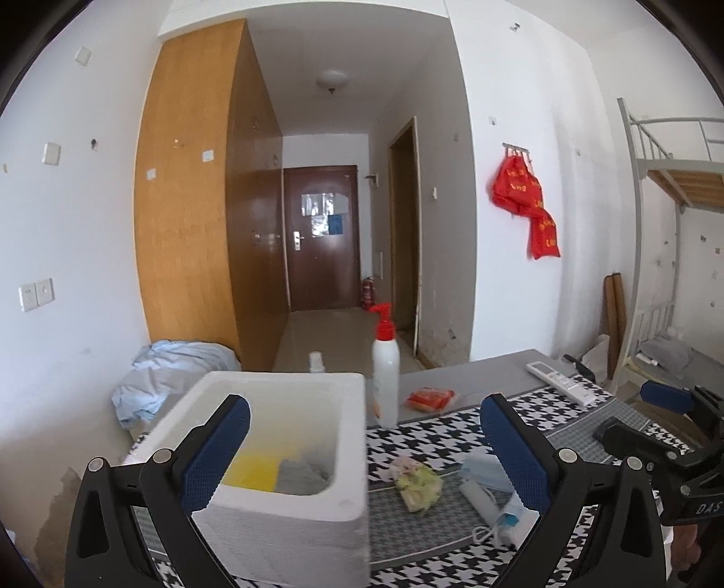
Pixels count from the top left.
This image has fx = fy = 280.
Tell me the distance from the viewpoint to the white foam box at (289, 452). approximately 28.9 cm
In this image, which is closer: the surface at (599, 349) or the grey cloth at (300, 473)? the grey cloth at (300, 473)
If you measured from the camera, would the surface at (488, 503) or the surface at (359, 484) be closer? the surface at (359, 484)
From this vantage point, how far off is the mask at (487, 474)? approximately 28.2 cm
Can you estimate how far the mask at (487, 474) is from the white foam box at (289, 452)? approximately 24.3 cm
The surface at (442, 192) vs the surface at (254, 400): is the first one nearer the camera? no
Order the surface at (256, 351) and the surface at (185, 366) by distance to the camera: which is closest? the surface at (185, 366)
